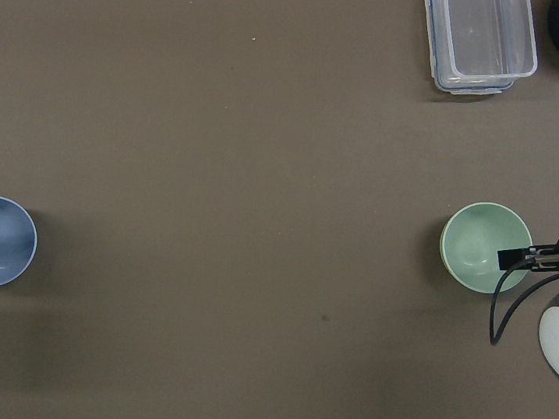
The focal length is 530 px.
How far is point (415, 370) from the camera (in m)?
0.823
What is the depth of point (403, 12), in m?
0.889
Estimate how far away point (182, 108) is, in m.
0.877
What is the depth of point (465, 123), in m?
0.874
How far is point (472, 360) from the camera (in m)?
0.819
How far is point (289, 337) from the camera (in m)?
0.834
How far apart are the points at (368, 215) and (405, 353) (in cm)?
22.0
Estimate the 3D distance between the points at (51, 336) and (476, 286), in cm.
66.0
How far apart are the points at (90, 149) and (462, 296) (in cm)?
63.8
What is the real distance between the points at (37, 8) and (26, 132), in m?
0.209
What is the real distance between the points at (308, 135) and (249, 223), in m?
0.172
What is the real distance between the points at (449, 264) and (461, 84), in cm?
29.1
